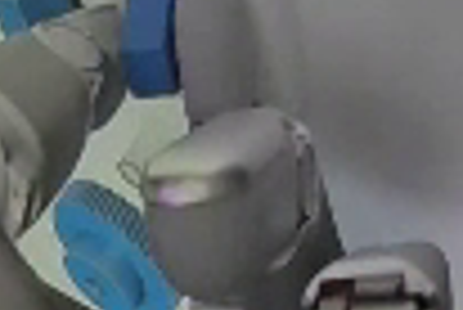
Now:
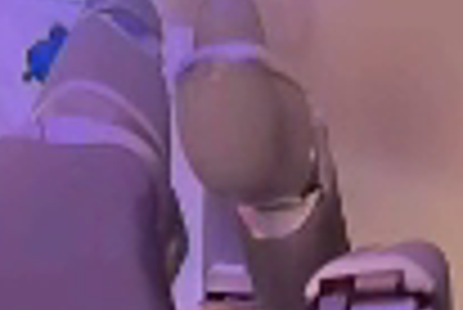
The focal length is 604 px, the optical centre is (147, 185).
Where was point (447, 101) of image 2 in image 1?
[461, 167]
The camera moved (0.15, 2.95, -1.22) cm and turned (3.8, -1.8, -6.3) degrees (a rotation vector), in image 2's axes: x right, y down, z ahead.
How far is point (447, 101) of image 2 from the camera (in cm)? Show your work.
Same point in image 1: (461, 167)
Lens distortion: too large to triangulate
Depth: about 13.5 cm
